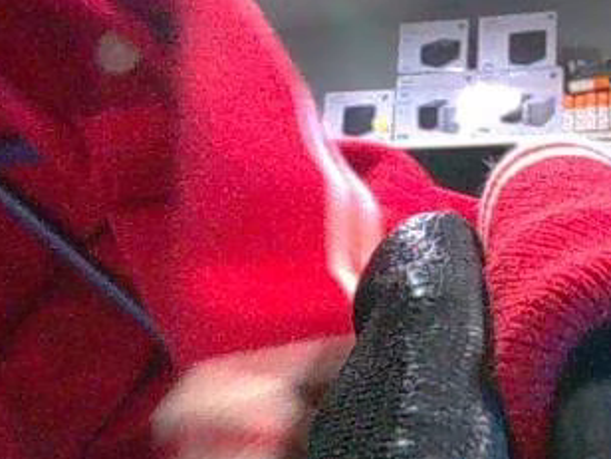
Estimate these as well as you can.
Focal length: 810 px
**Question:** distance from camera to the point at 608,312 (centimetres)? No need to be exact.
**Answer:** 6 centimetres.

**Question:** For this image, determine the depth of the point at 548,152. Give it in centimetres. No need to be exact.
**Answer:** 9 centimetres.

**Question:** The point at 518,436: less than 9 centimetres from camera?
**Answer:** Yes.

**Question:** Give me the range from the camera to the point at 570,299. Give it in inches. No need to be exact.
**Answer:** 2 inches.

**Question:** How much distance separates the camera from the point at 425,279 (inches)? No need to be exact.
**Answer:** 3 inches.

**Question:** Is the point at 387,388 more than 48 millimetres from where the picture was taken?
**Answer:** Yes.

